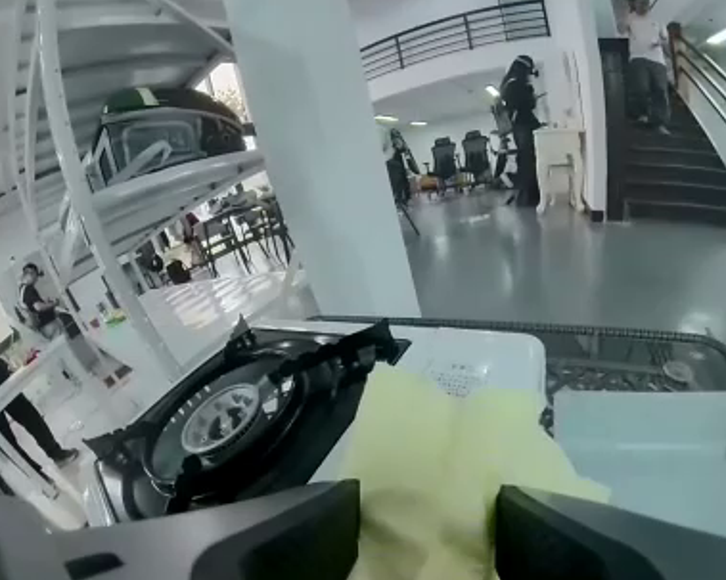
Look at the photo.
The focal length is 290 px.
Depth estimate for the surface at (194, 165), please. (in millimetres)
690 millimeters

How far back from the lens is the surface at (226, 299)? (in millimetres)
1049 millimeters

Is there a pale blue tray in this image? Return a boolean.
true

